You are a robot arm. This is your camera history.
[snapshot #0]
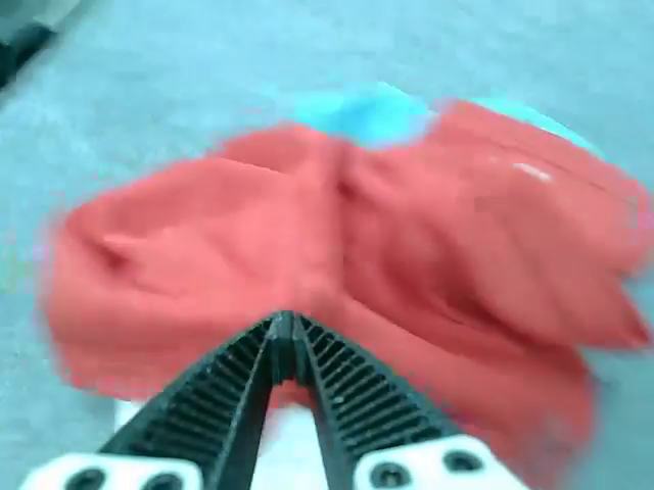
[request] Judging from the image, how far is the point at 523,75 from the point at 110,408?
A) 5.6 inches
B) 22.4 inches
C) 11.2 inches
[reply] C)
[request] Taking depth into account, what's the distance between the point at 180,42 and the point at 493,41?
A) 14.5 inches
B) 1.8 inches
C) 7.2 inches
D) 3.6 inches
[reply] C)
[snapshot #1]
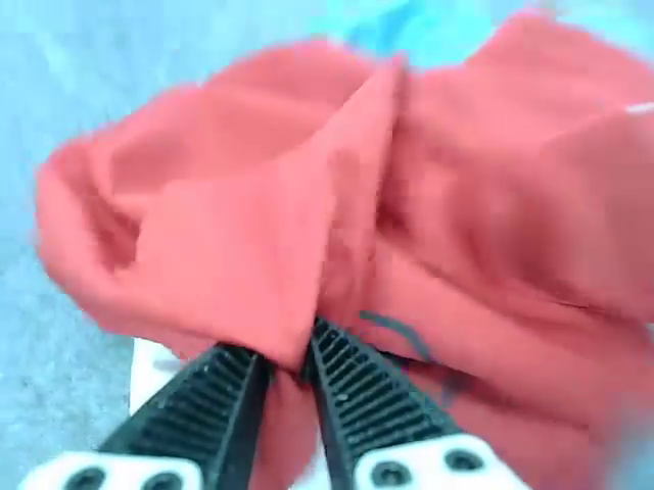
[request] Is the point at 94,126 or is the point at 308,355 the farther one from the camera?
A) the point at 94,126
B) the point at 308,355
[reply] A)
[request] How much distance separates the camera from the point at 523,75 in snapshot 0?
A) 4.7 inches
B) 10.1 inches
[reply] B)
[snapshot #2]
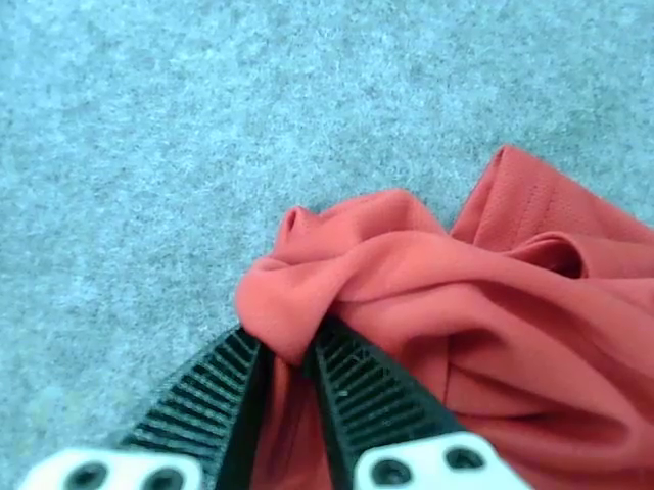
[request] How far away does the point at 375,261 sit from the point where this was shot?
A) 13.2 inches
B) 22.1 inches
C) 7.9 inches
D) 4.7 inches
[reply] D)
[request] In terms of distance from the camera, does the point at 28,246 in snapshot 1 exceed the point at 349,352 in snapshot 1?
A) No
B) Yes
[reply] B)
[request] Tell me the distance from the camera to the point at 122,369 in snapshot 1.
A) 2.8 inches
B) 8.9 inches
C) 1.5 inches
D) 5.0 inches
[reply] B)
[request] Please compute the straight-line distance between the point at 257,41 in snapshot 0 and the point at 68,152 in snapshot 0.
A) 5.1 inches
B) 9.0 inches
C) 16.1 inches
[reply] A)
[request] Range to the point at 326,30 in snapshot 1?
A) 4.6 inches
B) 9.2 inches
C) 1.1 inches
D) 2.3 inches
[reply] B)
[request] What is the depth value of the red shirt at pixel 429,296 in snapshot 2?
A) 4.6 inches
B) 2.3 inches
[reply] A)
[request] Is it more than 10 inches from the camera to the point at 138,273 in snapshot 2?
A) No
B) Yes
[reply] A)
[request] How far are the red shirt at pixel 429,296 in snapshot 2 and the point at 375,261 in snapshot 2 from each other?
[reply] 0.6 inches
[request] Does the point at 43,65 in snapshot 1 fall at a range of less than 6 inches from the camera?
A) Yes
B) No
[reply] B)
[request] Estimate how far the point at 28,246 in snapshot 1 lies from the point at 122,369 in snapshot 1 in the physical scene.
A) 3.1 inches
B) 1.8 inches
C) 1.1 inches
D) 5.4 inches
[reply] A)
